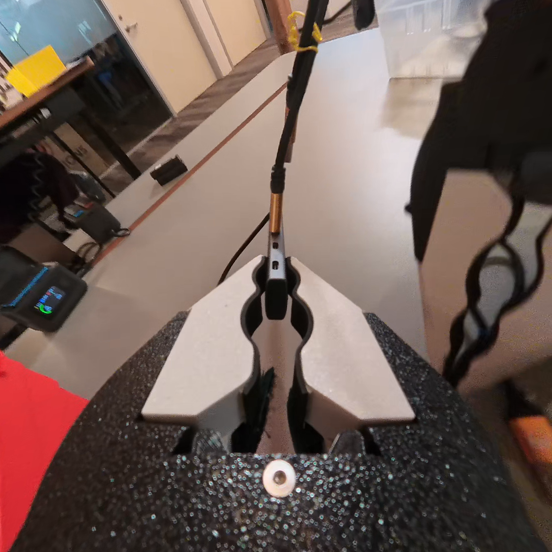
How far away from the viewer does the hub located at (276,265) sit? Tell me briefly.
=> Somewhere near 4.9 inches.
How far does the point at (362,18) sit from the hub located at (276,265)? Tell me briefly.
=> Straight line: 86.4 inches.
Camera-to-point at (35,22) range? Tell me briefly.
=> Estimated at 107.5 inches.
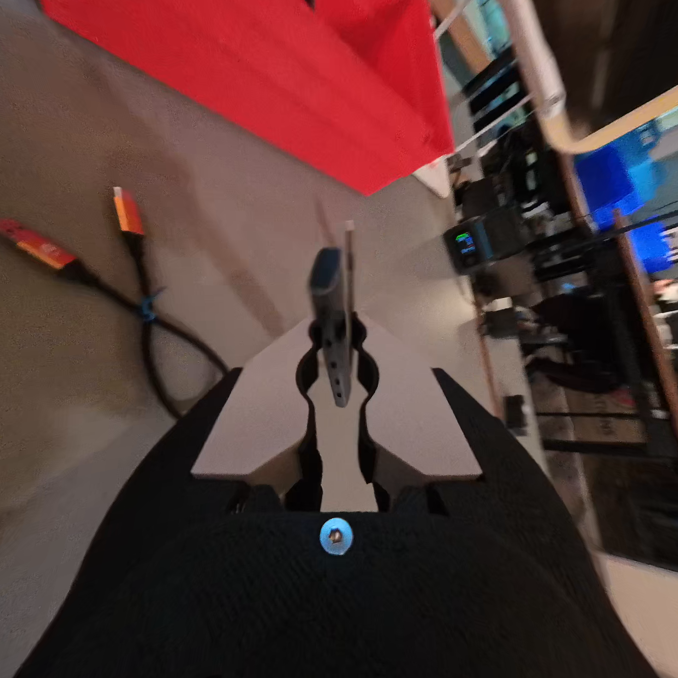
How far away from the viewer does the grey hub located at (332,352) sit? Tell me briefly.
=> Somewhere near 4.9 inches.
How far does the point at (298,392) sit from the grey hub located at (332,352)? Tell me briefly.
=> Straight line: 1.6 inches.
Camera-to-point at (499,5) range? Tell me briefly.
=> Estimated at 13.2 inches.
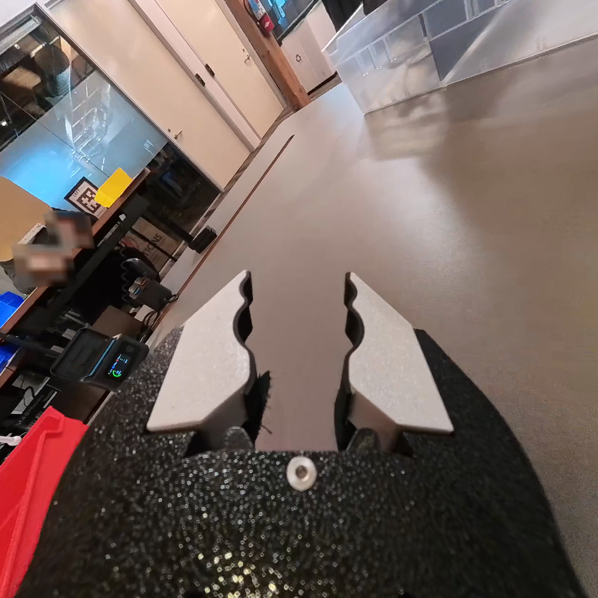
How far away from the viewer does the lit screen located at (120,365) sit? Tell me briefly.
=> Somewhere near 14.7 inches.
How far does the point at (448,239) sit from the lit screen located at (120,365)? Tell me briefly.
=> Straight line: 17.4 inches.
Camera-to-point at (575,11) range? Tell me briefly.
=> Estimated at 7.8 inches.
